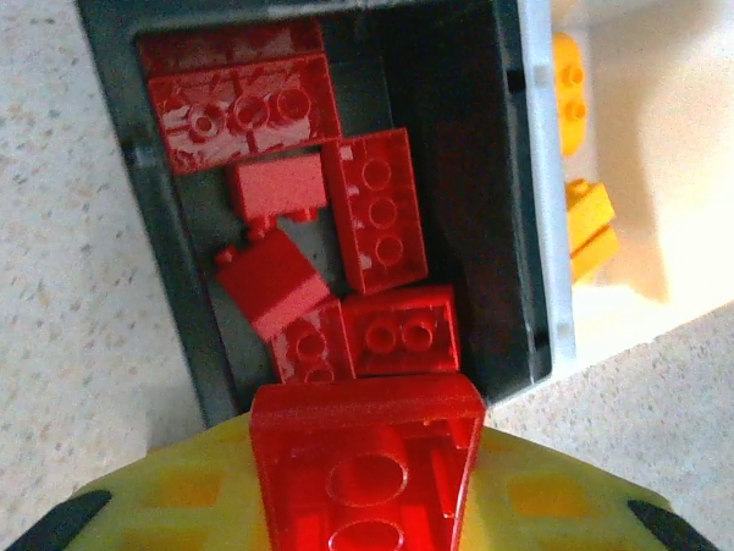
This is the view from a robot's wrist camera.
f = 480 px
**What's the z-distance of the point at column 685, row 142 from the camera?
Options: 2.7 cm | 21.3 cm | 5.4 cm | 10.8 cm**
21.3 cm

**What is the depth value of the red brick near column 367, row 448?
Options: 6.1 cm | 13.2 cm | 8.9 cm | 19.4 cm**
6.1 cm

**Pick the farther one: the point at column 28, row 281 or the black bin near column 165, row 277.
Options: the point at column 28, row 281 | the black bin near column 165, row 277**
the point at column 28, row 281

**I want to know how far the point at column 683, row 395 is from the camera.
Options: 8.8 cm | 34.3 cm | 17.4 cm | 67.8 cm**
34.3 cm

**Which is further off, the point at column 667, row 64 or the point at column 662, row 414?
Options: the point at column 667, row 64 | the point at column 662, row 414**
the point at column 662, row 414

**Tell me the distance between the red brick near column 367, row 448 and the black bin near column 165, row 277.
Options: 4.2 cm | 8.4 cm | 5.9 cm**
8.4 cm

